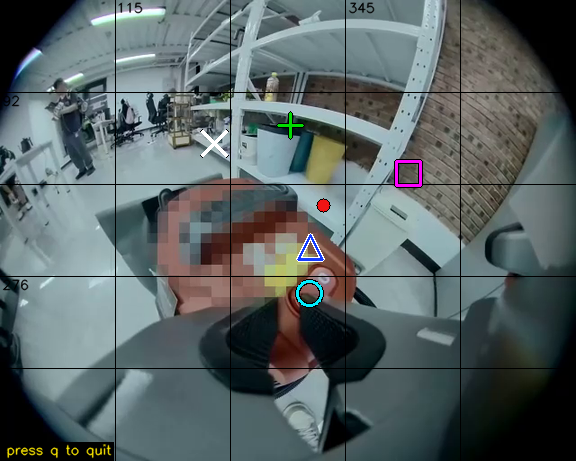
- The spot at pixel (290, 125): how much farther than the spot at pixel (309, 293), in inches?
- 38.2in
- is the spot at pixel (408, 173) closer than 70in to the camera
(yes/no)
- Yes
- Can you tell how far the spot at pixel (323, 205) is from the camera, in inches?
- 27.6in
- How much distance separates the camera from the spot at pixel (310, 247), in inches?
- 6.0in
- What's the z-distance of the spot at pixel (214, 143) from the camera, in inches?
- 49.3in
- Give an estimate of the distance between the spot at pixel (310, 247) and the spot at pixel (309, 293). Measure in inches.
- 2.0in
